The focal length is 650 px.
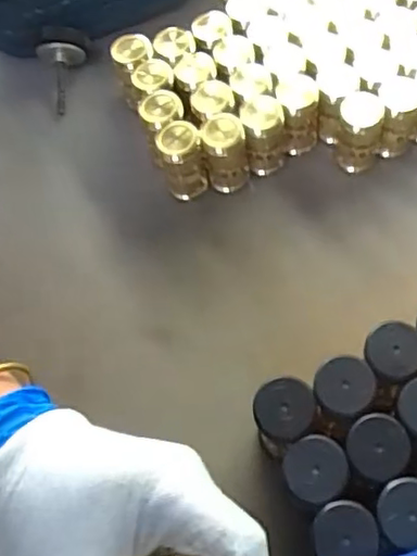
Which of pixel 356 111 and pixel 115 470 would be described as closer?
pixel 115 470

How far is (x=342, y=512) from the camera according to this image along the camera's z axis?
0.336 m

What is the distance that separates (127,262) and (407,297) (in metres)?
0.204

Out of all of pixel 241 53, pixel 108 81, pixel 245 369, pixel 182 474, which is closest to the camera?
pixel 182 474

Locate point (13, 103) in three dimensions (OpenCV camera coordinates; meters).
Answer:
(-0.163, -0.148, 0.560)

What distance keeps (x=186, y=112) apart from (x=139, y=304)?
0.473 ft

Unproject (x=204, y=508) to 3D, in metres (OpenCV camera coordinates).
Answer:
(0.000, 0.082, 0.244)

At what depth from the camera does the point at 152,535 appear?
0.243m

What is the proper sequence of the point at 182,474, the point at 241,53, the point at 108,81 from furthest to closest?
the point at 108,81 > the point at 241,53 > the point at 182,474

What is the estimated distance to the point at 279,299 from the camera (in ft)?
1.498

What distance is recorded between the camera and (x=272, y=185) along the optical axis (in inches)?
20.03

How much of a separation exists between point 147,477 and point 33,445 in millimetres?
51

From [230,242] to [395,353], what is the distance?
0.164 meters

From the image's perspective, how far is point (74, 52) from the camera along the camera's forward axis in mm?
545

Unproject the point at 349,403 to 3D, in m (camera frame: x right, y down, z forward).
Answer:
(0.077, 0.068, 0.359)

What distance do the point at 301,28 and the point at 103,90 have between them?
17.8 centimetres

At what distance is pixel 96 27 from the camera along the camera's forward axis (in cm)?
57.0

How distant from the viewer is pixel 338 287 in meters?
0.455

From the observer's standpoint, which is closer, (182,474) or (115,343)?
(182,474)

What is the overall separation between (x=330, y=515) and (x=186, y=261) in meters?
0.210

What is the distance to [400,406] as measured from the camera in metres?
0.352

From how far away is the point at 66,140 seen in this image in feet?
1.775

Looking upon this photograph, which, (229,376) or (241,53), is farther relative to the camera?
(241,53)
